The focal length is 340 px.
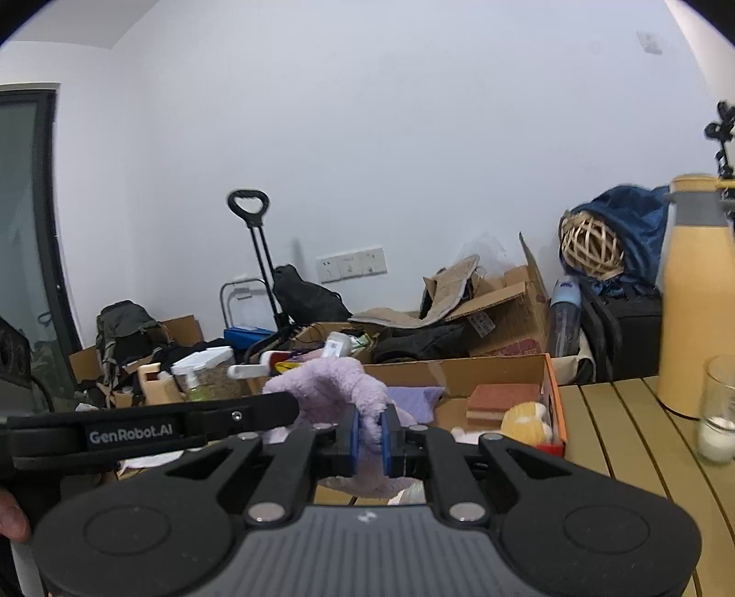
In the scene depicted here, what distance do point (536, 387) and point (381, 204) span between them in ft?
2.695

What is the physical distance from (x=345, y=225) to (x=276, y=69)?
72.7 cm

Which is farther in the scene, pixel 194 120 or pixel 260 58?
pixel 194 120

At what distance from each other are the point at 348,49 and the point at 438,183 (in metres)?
0.619

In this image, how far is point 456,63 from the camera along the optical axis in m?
0.823

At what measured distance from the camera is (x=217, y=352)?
68.1cm

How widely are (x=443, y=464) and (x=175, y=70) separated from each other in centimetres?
196.7

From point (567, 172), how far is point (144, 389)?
1.260 metres

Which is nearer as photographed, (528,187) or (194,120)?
(528,187)

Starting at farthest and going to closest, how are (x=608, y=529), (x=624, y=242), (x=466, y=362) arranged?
(x=624, y=242)
(x=466, y=362)
(x=608, y=529)

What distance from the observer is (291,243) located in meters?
1.225

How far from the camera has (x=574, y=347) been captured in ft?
1.849

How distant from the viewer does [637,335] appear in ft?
1.839

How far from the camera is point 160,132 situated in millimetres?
1253

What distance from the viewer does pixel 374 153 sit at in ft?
3.346

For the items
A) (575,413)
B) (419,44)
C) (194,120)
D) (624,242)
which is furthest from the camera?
(194,120)

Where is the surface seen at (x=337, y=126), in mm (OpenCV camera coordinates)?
(-108, -710, 1025)

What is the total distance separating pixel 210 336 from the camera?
4.940ft

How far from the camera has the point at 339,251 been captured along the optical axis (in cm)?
117.3

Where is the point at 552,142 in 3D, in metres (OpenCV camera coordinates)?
(0.562, -0.581, 0.816)

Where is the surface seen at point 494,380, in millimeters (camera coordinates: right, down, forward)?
(194, 75, 502)

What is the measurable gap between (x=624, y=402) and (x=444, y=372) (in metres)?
0.293

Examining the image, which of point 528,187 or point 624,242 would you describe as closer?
point 624,242
